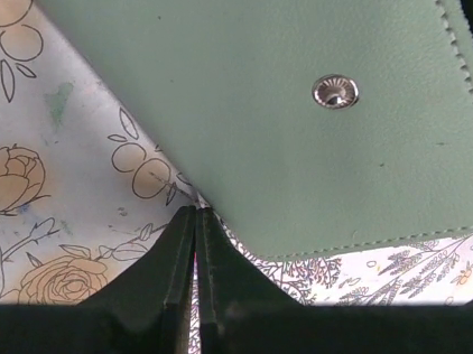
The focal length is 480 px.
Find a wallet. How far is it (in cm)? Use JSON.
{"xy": [251, 3], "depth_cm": 9.7}
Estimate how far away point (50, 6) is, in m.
0.111
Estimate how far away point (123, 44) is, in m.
0.112
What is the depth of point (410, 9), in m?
0.088
